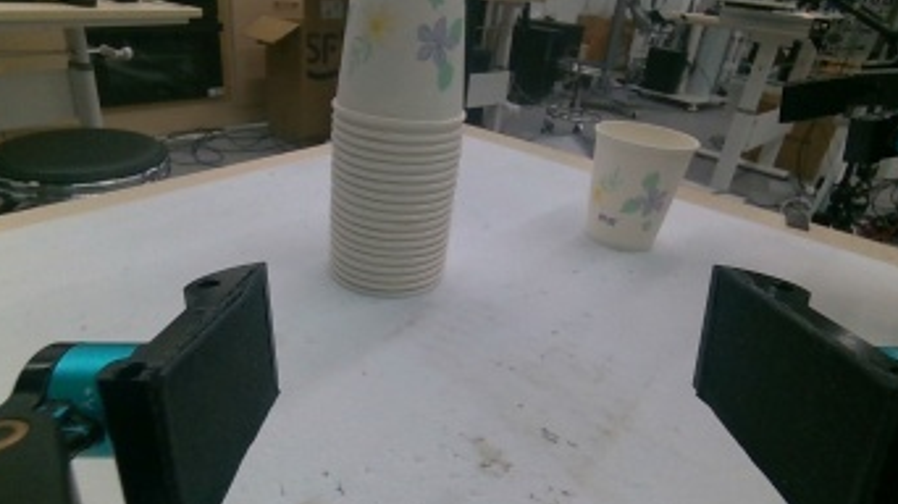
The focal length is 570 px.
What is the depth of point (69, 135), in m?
1.15
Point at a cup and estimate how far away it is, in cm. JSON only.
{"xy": [639, 182], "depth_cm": 39.4}
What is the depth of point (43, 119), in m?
1.66
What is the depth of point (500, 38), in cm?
275.0
